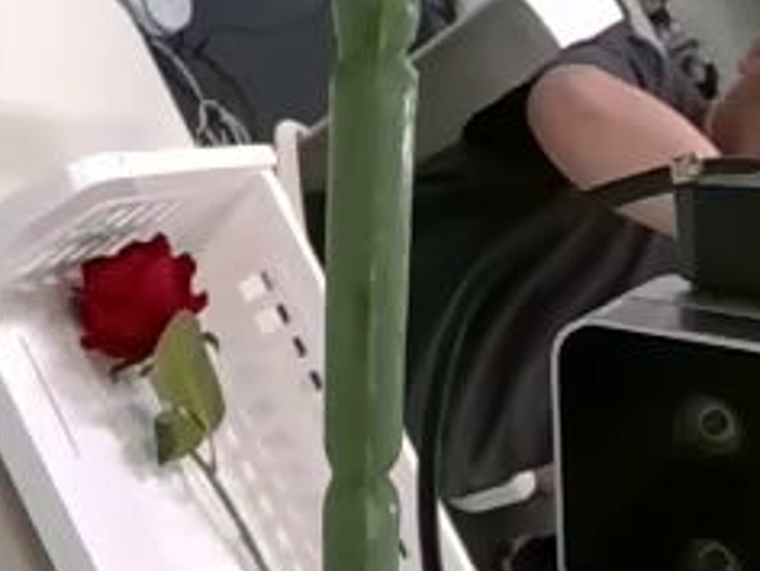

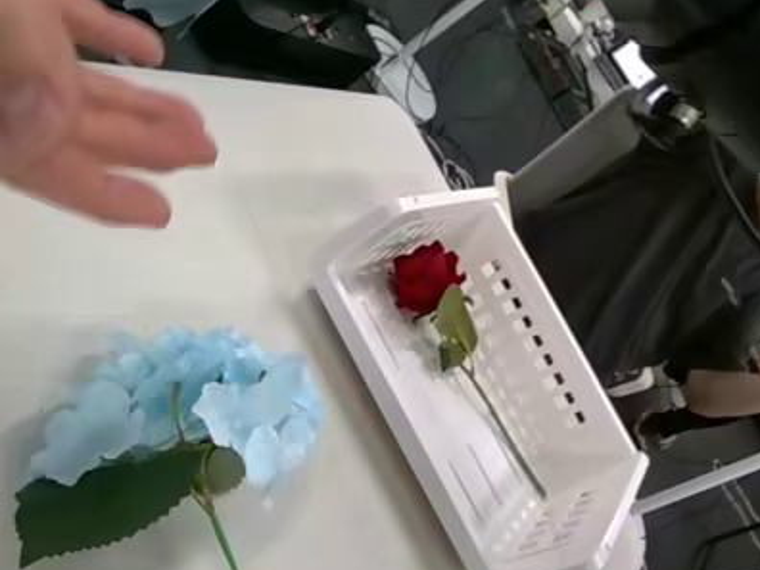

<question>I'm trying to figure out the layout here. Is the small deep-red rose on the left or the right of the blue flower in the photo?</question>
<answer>right</answer>
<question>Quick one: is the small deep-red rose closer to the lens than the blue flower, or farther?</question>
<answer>farther</answer>
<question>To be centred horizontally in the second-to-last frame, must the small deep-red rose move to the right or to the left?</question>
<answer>right</answer>
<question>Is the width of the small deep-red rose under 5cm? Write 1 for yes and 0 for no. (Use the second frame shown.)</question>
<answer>0</answer>
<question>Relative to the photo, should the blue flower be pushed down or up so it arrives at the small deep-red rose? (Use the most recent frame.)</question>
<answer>up</answer>
